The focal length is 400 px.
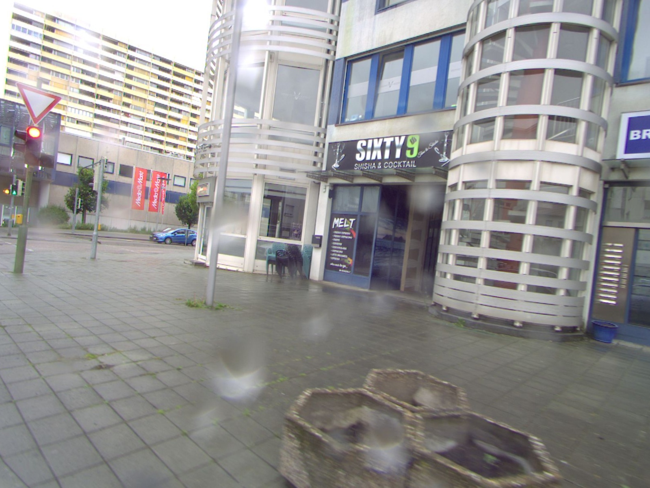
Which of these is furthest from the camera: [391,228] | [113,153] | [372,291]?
[113,153]

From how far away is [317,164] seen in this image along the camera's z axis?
14.0m

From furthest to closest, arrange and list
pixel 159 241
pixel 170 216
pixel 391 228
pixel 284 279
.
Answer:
pixel 170 216 → pixel 159 241 → pixel 284 279 → pixel 391 228

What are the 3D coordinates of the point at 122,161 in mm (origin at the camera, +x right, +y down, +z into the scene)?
(-27361, -10679, 54746)

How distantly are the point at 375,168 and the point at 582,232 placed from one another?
482cm

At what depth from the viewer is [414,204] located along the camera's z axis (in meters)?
13.1

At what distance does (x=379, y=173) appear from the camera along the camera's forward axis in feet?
38.3

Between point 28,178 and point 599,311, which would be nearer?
point 599,311

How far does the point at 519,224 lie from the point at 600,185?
158 centimetres

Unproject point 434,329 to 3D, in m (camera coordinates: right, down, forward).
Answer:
(1.92, 1.43, 6.96)

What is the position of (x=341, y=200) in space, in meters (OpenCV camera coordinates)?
(0.54, -1.33, 12.88)

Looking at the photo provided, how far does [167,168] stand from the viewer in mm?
58300

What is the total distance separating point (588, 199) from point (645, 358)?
307cm

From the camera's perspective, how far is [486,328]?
7.23 m

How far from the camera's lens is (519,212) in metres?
7.32

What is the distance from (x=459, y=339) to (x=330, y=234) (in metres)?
7.19

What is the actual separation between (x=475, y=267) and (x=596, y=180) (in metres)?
2.69

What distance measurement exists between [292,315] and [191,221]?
173 feet

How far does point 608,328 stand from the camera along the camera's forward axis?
24.6ft

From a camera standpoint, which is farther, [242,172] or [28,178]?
[28,178]

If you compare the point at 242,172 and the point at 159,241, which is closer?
the point at 242,172

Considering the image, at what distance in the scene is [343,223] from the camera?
1281 cm

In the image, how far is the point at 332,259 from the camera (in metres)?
13.0
